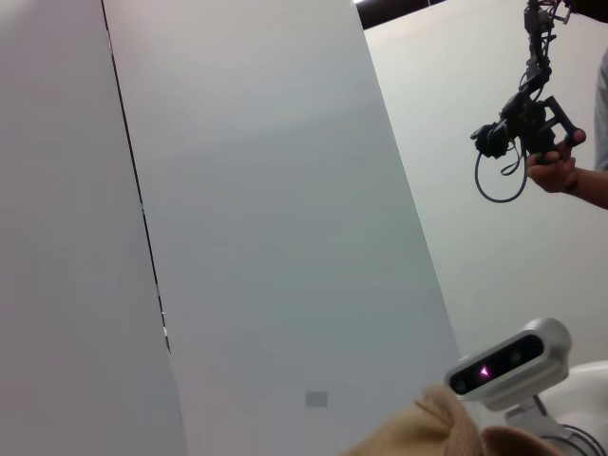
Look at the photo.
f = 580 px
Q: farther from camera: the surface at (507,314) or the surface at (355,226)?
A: the surface at (507,314)
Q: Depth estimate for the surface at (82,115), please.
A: 0.829 m
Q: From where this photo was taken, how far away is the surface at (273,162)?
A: 0.890 m
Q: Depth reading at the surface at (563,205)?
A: 2.256 m
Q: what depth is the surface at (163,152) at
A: 0.922 m
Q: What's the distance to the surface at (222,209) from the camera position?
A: 0.890 m
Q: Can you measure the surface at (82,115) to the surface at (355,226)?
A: 0.423 m
